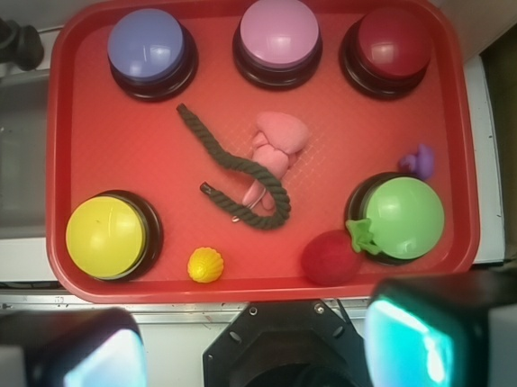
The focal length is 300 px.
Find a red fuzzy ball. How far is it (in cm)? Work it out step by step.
Position in the image: (332, 256)
Edge pixels: (305, 275), (351, 248)
Span in the image = √((351 − 305)² + (275 − 248)²) = 53 px
Actual span ≈ 4.9 cm
Distance = focal length × actual span ÷ span in the image = 300 × 4.9 ÷ 53 = 27.7 cm
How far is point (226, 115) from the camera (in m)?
0.292
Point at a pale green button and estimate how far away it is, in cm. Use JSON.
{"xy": [407, 216], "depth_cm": 25.6}
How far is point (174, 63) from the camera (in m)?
0.267
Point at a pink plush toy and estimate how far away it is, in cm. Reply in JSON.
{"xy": [280, 139], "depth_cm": 26.0}
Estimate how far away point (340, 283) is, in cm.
26.9
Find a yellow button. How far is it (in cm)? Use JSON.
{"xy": [104, 236], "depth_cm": 25.2}
